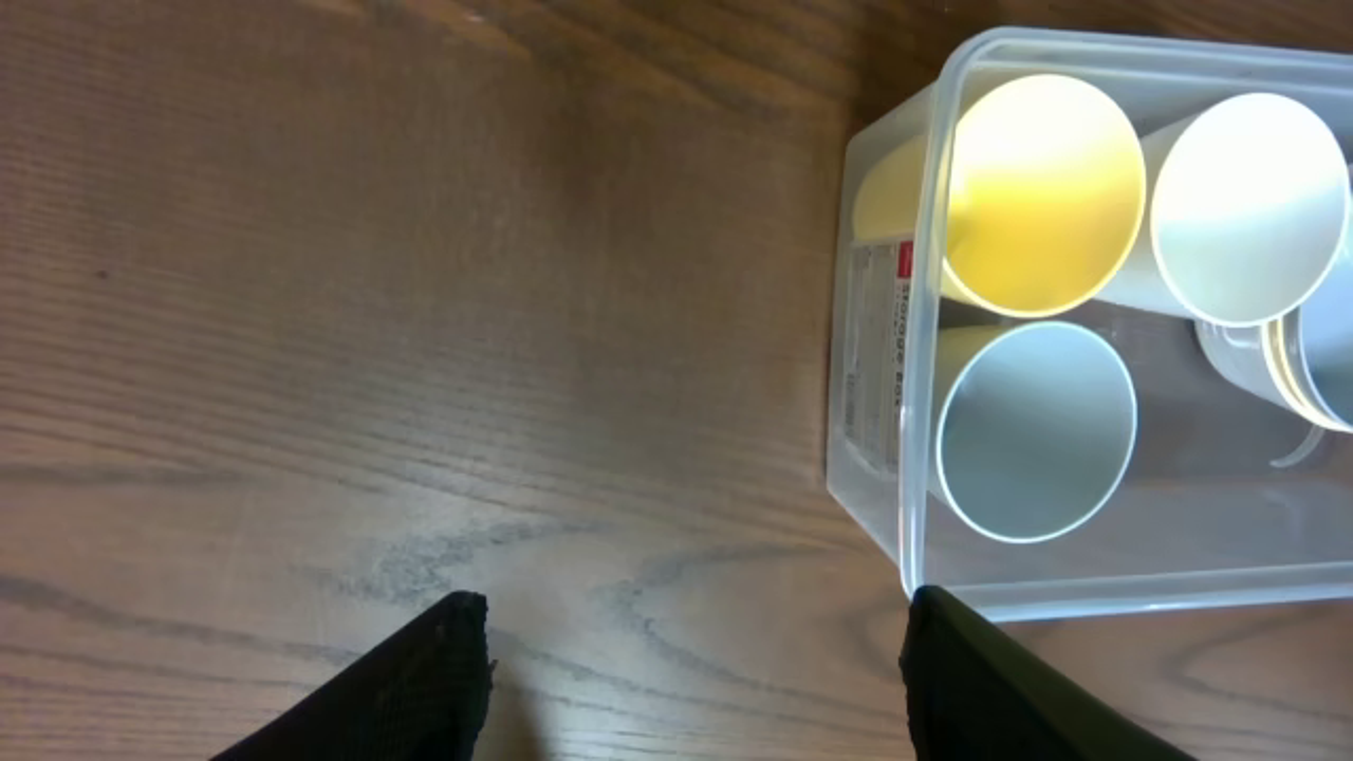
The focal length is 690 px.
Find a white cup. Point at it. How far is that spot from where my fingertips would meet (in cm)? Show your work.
Where the fingertips would meet: at (676, 625), depth ≈ 9.5 cm
White cup: at (1036, 398), depth ≈ 27.1 cm
Forward = object depth - fingertip depth = 27.1 - 9.5 = 17.6 cm
Right of the fingertips ≈ 14.1 cm
Down from the fingertips ≈ -2.7 cm
Distance = sqrt(forward^2 + right^2 + down^2) = sqrt(17.6^2 + 14.1^2 + (-2.7)^2) = 22.7 cm
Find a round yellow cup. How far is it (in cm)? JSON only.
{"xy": [1049, 172], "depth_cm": 25.1}
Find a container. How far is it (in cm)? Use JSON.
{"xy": [1222, 525], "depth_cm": 36.5}
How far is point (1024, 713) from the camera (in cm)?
6.4
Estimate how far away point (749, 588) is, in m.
0.318
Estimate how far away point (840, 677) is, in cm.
33.5
